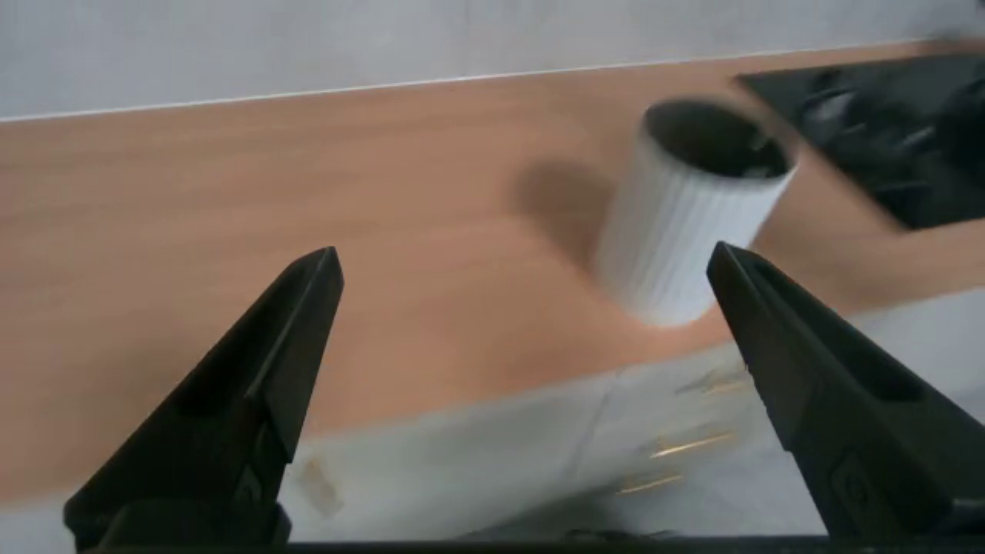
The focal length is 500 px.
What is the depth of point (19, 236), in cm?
59.4
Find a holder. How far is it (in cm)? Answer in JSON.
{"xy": [687, 231], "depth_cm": 44.0}
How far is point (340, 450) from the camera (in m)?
0.50
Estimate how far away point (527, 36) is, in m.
0.84
